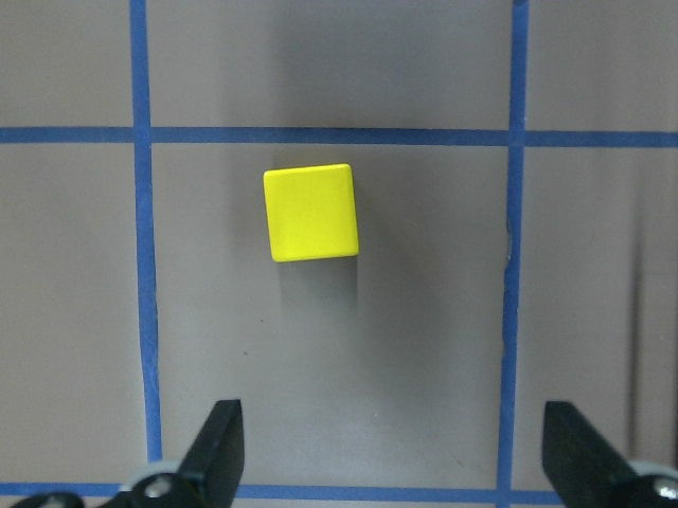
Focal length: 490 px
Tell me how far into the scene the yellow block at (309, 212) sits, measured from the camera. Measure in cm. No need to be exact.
Approx. 27 cm

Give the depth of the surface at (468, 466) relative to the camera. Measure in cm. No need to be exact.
Approx. 33 cm

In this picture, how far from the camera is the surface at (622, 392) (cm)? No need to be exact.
Approx. 33 cm

